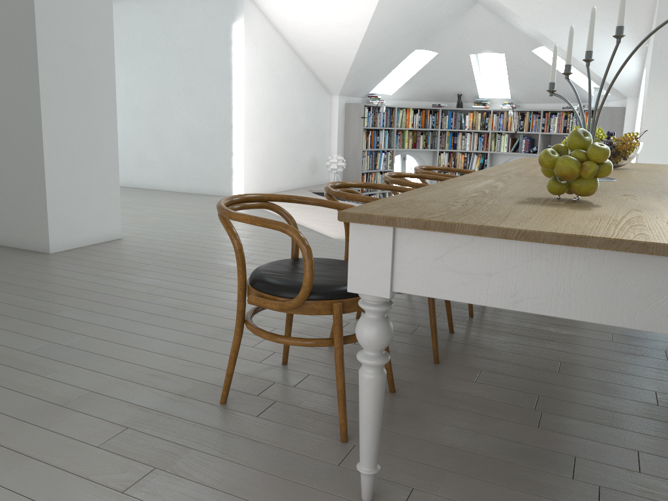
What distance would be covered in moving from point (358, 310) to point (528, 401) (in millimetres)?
802

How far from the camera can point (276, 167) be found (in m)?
8.36

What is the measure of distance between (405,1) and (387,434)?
6.49 metres

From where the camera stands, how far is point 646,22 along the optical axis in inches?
247

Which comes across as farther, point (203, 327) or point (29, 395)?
point (203, 327)

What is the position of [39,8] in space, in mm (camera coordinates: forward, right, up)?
(3987, -2031, 1547)

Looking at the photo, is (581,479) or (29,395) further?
(29,395)

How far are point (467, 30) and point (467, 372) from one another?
800 centimetres

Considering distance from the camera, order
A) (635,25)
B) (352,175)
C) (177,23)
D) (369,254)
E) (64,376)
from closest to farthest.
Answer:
(369,254)
(64,376)
(635,25)
(177,23)
(352,175)

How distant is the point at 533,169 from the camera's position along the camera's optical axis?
3086 mm

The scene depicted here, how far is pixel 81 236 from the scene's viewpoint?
4.52 m

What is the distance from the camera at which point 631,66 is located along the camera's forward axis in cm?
712

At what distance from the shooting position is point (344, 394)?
1856mm

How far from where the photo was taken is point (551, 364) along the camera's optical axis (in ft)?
8.30

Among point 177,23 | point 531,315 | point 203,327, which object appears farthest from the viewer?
point 177,23

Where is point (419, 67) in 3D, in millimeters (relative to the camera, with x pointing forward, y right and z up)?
(10076, 1483, 2886)

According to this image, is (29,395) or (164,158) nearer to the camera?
(29,395)

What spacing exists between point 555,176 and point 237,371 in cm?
143

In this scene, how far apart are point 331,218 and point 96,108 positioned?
2.63m

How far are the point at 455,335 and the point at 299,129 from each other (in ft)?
21.2

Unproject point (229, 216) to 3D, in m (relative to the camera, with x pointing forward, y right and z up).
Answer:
(1.89, -0.34, 0.06)

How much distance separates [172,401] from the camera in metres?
2.09

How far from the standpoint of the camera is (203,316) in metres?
3.01
